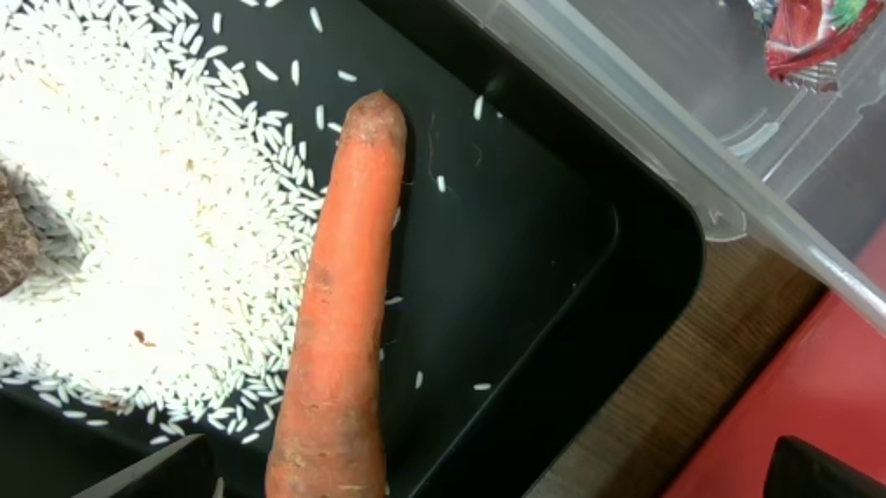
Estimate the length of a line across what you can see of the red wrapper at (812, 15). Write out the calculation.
Physical size: about 2.4 cm
Endpoints: (778, 8), (866, 28)
Apparent size = sqrt((866 - 778)^2 + (28 - 8)^2) = 90 px
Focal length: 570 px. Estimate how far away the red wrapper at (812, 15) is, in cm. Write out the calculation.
Distance = focal length * physical size / apparent size = 570 * 2.4 / 90 = 15.2 cm
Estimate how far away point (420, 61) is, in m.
0.168
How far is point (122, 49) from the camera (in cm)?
15.3
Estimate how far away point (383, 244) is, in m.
0.168
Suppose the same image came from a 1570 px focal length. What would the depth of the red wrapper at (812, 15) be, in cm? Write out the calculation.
Distance = focal length * physical size / apparent size = 1570 * 2.4 / 90 = 41.9 cm
